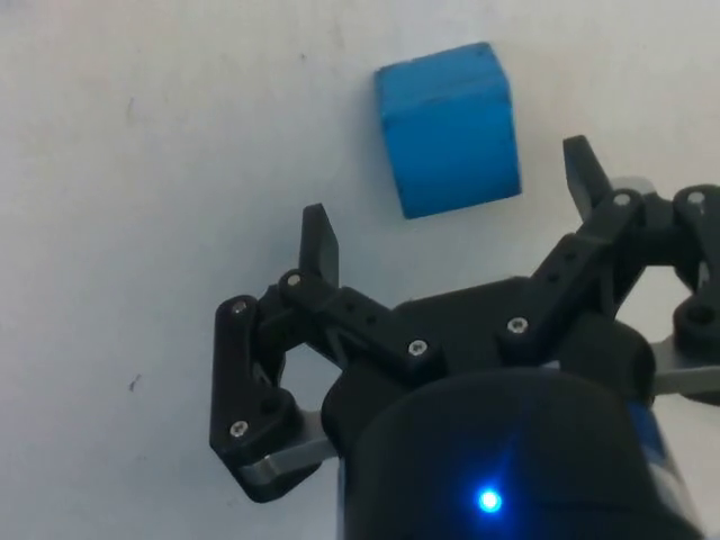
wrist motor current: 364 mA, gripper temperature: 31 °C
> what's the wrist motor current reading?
the wrist motor current is 364 mA.
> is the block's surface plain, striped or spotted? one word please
plain
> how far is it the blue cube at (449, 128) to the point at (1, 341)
11.1 in
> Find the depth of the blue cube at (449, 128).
10.3 in
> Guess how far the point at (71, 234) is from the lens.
13.6 in
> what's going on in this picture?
a black robot gripper with a glowing blue light is reaching toward a blue block on a pale, lightly marked surface.
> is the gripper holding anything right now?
no, its fingers are open with nothing gripped between them.
